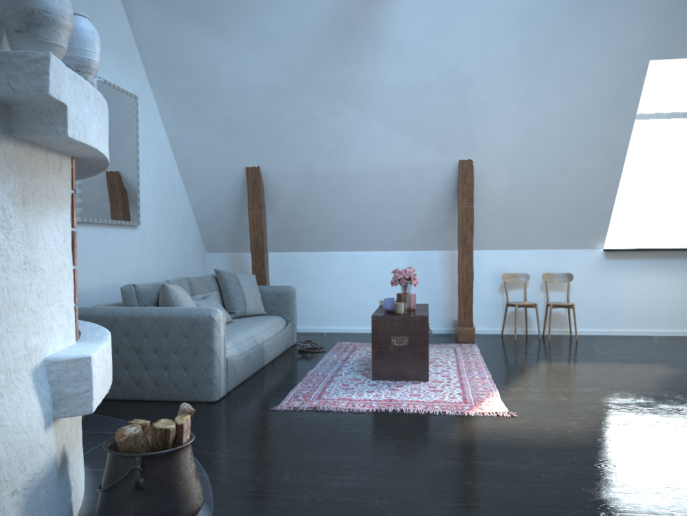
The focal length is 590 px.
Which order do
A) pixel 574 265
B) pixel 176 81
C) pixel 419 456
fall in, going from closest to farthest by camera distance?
pixel 419 456 → pixel 176 81 → pixel 574 265

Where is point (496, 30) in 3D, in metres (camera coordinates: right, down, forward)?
(1.31, -1.94, 5.09)

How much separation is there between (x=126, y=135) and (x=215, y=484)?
3.66 meters

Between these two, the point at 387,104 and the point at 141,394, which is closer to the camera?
the point at 141,394

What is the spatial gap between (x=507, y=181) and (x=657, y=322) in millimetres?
2325

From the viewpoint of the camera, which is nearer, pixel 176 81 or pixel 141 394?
pixel 141 394

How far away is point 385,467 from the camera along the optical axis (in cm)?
273

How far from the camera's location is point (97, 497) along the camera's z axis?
96.5 inches

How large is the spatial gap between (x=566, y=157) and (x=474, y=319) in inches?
80.5

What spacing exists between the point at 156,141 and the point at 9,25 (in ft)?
14.0

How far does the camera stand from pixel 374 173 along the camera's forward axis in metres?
6.20

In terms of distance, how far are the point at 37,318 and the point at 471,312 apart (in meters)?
4.90

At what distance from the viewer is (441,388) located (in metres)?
4.22

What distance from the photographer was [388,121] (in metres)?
5.78

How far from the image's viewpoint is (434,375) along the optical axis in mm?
4624

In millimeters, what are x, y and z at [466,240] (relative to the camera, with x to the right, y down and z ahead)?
(1266, -183, 6118)

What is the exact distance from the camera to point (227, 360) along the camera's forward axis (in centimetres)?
414

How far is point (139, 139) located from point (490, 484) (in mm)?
4462

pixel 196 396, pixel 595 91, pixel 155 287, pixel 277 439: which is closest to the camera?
pixel 277 439

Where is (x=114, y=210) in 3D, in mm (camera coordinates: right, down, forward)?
(-1945, -401, 5050)

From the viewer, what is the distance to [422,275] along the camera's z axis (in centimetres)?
684

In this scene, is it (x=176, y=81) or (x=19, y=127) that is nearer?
(x=19, y=127)

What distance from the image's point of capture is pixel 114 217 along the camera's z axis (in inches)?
199
